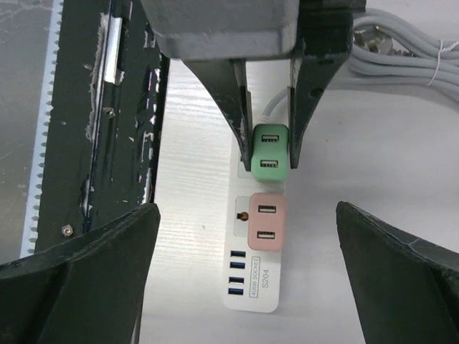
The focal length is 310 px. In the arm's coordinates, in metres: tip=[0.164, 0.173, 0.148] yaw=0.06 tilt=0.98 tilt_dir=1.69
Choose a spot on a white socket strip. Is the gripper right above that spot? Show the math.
White socket strip: at (251, 266)
Going straight down, the gripper lands at: (254, 205)
Offset right in the picture ~ -0.005 m
Offset up in the picture ~ -0.052 m
Picture right, in the arm's axes = (cos(yaw), sin(yaw)) = (cos(0.06), sin(0.06)) = (0.998, 0.060)
Picture up, in the arm's axes = (-sin(yaw), cos(yaw)) = (-0.060, 0.998)
Move = offset right * picture right + offset up * picture up = -0.005 * (0.998, 0.060) + (-0.052) * (-0.060, 0.998) = (-0.002, -0.052) m
Goal = tip + move = (0.164, 0.173) + (-0.002, -0.052) = (0.162, 0.121) m
Length of the move = sqrt((-0.002)**2 + (-0.052)**2) = 0.052 m
Lined up (within 0.02 m)? 0.052 >= 0.02, so no
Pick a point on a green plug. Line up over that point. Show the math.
Green plug: at (270, 135)
Going straight down, the gripper lands at: (254, 205)
Offset right in the picture ~ 0.011 m
Offset up in the picture ~ 0.049 m
Picture right, in the arm's axes = (cos(yaw), sin(yaw)) = (cos(0.06), sin(0.06)) = (0.998, 0.060)
Picture up, in the arm's axes = (-sin(yaw), cos(yaw)) = (-0.060, 0.998)
Move = offset right * picture right + offset up * picture up = 0.011 * (0.998, 0.060) + 0.049 * (-0.060, 0.998) = (0.008, 0.050) m
Goal = tip + move = (0.164, 0.173) + (0.008, 0.050) = (0.172, 0.223) m
Length of the move = sqrt(0.008**2 + 0.050**2) = 0.051 m
Lined up already (within 0.02 m)? 0.051 >= 0.02, so no
